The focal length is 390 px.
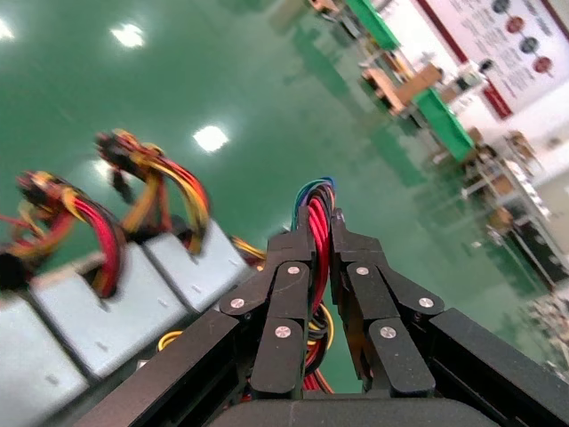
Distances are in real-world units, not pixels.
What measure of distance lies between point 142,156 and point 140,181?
3.6 cm

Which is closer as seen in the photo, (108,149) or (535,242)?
(108,149)

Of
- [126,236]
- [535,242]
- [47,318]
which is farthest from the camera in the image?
[535,242]

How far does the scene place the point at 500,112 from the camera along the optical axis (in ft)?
21.431

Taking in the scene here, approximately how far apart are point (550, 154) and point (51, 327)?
25.938 feet

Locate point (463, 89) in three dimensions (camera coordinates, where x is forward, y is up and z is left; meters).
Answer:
(5.720, 1.857, -2.685)

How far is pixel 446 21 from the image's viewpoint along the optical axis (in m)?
6.228

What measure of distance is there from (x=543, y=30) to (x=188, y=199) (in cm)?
749.8

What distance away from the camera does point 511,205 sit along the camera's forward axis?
599.5 centimetres

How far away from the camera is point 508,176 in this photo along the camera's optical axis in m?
5.850

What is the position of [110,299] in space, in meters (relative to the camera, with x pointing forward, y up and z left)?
(0.275, -0.061, 0.122)

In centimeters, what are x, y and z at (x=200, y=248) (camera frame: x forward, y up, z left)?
(33.5, -3.0, 7.2)

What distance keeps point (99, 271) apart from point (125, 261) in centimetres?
2.0

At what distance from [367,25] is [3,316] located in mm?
5669

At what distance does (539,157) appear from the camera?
6571 millimetres

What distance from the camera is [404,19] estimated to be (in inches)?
231.72

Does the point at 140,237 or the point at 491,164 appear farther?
the point at 491,164

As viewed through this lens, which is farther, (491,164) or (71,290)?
(491,164)

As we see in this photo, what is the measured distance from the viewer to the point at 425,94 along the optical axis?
17.042 feet

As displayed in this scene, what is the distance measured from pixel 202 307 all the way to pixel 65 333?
9.7cm

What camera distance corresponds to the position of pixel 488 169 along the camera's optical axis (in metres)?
6.047

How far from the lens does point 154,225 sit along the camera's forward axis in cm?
34.8

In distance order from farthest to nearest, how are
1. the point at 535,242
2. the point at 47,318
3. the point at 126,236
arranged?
the point at 535,242, the point at 126,236, the point at 47,318
